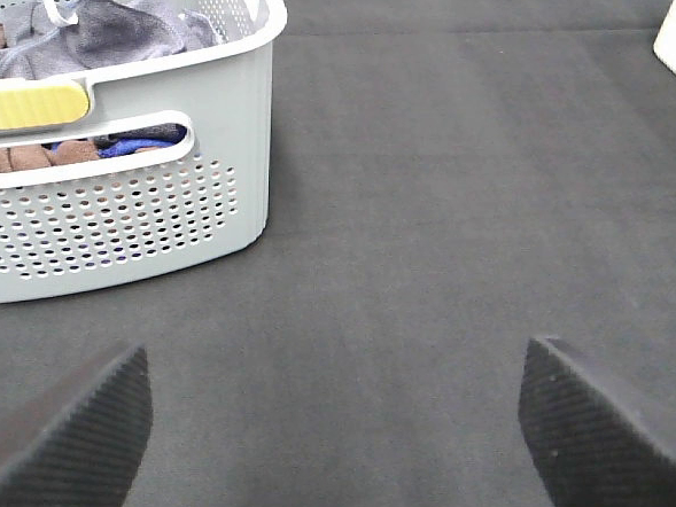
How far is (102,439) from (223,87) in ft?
0.850

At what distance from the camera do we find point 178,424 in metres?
0.369

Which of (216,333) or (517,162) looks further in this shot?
(517,162)

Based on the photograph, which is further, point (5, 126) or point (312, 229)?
point (312, 229)

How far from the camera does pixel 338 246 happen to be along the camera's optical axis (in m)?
0.475

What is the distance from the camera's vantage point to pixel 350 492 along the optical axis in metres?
0.351

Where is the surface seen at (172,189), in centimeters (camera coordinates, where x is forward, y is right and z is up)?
(36.6, -10.7, 4.1)

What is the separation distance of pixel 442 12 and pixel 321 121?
0.957 feet

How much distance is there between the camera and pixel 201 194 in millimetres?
382

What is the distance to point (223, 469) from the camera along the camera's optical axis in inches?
13.93

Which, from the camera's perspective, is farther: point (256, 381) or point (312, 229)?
point (312, 229)

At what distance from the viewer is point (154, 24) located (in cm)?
48.1

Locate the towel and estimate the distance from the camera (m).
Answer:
(121,31), 0.466 m

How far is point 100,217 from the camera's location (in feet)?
1.185

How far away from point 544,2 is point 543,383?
808mm

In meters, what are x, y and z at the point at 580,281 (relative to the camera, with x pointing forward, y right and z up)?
(0.469, 0.198, -0.023)

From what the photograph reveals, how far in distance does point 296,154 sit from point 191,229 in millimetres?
172

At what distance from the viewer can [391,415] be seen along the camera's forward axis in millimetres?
384
